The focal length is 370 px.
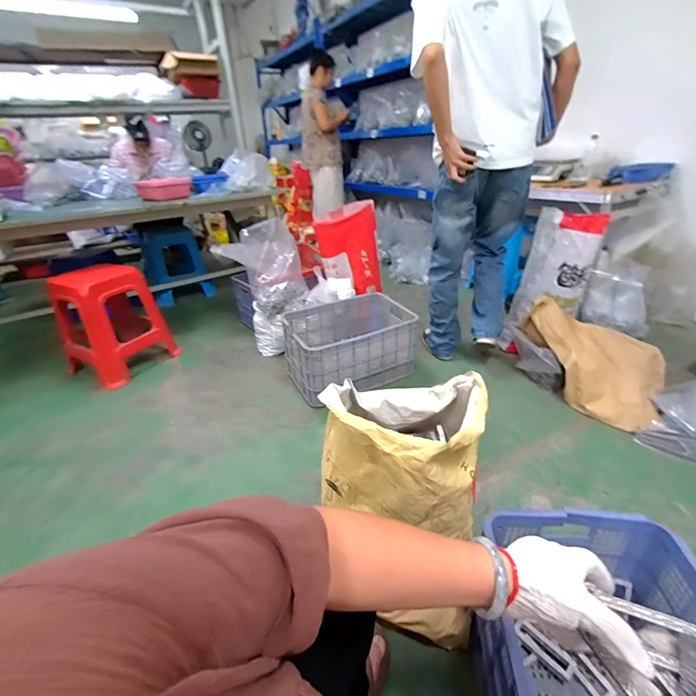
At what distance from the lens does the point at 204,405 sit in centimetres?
153.1

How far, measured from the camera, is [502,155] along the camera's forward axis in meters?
1.234

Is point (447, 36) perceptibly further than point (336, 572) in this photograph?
Yes

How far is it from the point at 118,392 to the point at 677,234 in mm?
2820

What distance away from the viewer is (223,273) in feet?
8.391

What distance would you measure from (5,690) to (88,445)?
1.526m

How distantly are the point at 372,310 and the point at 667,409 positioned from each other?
44.43 inches

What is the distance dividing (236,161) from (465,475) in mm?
2273

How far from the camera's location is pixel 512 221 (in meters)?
1.448

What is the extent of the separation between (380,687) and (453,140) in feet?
4.742

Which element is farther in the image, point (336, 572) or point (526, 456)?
point (526, 456)

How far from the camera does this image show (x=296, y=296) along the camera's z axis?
69.22 inches

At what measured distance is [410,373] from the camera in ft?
5.318

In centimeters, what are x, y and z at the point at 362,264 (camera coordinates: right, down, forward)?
(7.2, -40.7, 178.3)

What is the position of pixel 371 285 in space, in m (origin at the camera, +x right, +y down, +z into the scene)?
(0.118, -0.312, 1.831)

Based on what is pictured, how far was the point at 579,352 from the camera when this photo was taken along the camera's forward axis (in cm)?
133.9

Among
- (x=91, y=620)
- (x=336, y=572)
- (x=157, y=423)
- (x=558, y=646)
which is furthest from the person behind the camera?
(x=157, y=423)

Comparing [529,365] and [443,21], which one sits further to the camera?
[529,365]

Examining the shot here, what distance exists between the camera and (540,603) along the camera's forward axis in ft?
1.080

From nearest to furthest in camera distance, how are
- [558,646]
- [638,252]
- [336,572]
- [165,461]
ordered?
[336,572]
[558,646]
[165,461]
[638,252]

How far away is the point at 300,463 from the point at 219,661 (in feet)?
4.052

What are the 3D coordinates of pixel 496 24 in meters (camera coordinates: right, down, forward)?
(0.448, -0.976, 1.106)

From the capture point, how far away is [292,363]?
1.573 m
